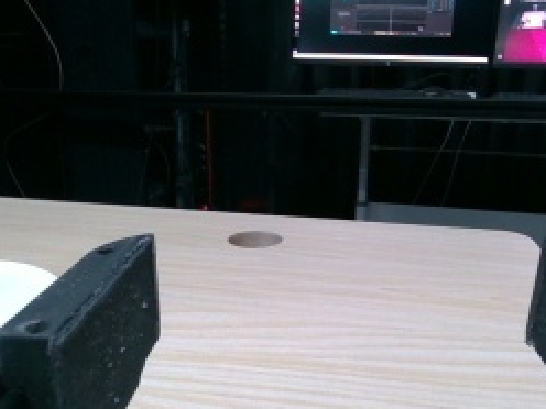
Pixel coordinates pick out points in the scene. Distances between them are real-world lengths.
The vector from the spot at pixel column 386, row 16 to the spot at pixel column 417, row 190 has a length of 27 inches.
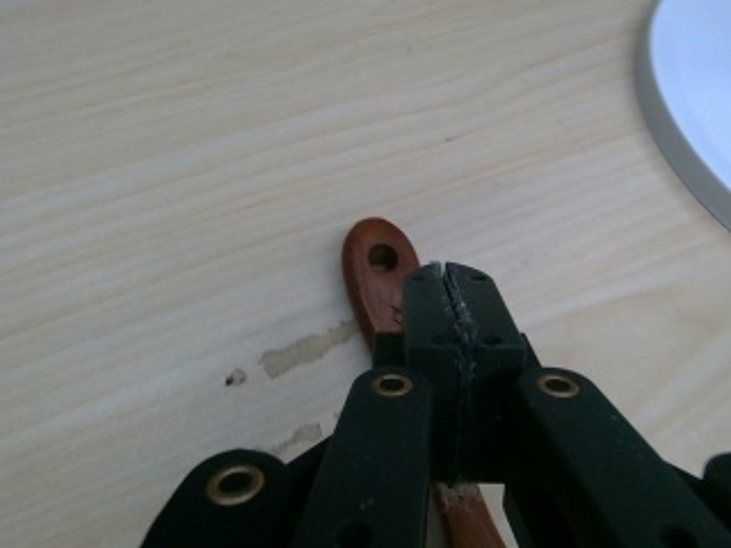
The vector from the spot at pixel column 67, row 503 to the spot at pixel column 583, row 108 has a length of 9 inches.
